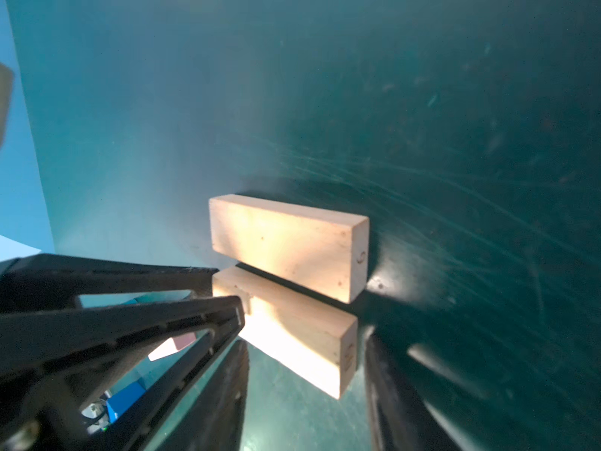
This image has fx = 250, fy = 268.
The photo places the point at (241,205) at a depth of 0.105 meters.
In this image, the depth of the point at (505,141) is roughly 0.061 meters.
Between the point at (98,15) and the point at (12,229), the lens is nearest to the point at (98,15).
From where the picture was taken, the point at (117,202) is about 0.235 meters away.
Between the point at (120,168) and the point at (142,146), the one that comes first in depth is the point at (142,146).
